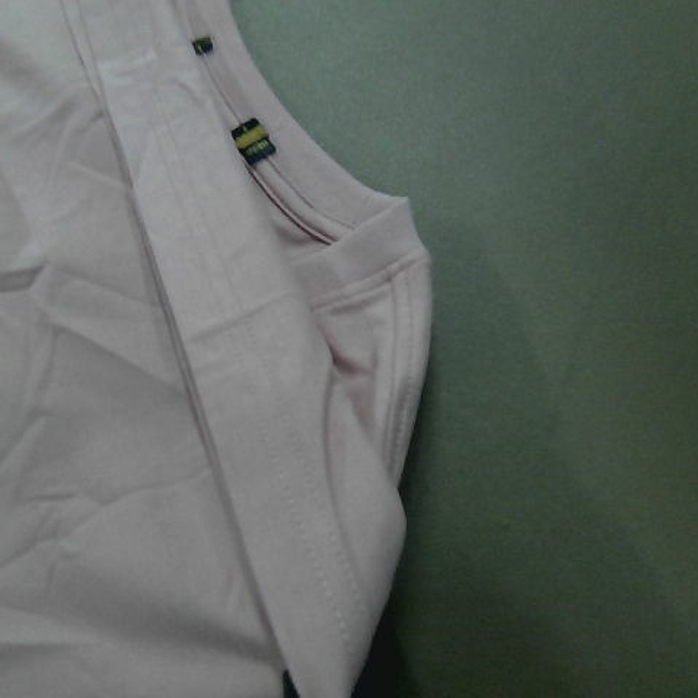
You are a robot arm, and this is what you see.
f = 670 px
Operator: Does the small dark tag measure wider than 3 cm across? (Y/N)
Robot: N
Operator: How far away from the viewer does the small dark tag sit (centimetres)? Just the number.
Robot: 25.3
